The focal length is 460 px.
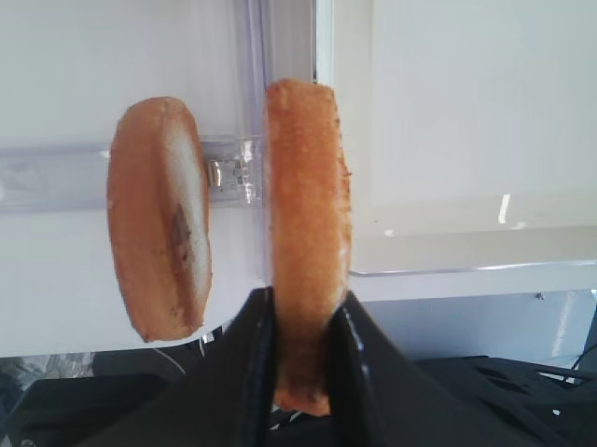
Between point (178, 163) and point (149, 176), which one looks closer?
point (149, 176)

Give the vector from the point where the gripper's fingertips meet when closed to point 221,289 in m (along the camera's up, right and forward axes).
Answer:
(-0.022, -0.046, 0.143)

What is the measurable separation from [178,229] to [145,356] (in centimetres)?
16.8

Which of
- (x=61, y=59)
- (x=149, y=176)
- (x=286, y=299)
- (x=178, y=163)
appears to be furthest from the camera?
(x=61, y=59)

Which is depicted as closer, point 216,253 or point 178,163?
point 178,163

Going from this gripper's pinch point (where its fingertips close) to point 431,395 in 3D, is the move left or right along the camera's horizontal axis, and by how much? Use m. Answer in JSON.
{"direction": "right", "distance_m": 0.019}

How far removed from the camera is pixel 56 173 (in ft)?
0.750

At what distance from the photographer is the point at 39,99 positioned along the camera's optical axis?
21.4 centimetres

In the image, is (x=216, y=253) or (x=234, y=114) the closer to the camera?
(x=234, y=114)

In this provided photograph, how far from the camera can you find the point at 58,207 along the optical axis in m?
0.236

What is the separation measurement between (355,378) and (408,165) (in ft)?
0.577

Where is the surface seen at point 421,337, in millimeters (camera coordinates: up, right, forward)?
(-165, 150, 566)

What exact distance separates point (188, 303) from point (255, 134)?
0.320 feet

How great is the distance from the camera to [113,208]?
14.0 cm

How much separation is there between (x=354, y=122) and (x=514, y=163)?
9.0 centimetres

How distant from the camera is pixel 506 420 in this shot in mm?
415

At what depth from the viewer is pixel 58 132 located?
0.724 ft

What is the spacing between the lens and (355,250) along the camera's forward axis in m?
0.249

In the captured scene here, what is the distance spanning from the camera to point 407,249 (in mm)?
251

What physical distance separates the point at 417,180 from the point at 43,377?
10.45 inches

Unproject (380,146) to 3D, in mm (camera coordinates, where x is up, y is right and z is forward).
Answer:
(29, 41, 235)

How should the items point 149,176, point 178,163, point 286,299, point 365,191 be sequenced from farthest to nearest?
point 365,191
point 178,163
point 149,176
point 286,299

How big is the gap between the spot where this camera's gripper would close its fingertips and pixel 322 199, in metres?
0.040

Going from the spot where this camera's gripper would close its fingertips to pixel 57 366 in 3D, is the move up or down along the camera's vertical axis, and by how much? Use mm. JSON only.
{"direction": "down", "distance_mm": 74}

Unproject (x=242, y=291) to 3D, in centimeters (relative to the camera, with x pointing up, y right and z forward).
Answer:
(-5.2, -3.3, 26.6)

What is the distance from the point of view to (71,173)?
0.229 meters

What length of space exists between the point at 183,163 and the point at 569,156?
20.0 centimetres
